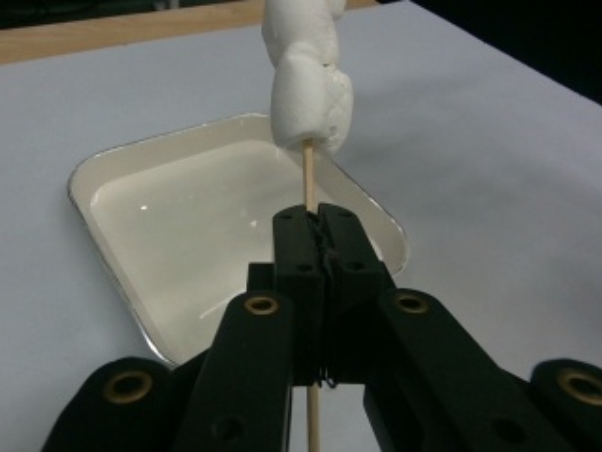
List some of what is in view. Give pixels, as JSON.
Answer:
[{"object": "thin wooden stick", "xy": [307, 185]}]

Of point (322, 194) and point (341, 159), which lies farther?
point (341, 159)

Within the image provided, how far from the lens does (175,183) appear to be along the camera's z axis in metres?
0.24

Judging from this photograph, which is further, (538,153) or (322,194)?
(538,153)

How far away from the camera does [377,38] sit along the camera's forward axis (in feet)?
1.50

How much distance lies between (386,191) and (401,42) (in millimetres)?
258

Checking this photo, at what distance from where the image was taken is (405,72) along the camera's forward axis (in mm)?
415

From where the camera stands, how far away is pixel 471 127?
37.2 cm

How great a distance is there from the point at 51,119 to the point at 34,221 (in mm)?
91

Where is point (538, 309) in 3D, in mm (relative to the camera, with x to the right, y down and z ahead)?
(139, 49, 249)

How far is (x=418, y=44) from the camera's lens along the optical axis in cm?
47.0

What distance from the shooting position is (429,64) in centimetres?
44.1

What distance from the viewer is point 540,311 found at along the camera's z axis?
248 mm

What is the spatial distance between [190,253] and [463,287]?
15.9 cm

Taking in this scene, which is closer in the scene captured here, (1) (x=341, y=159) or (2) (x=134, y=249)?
(2) (x=134, y=249)

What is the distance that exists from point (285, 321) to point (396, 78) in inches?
15.16

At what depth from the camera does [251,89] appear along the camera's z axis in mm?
335

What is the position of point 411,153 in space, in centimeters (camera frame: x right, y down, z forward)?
(8.5, -5.7, 32.5)
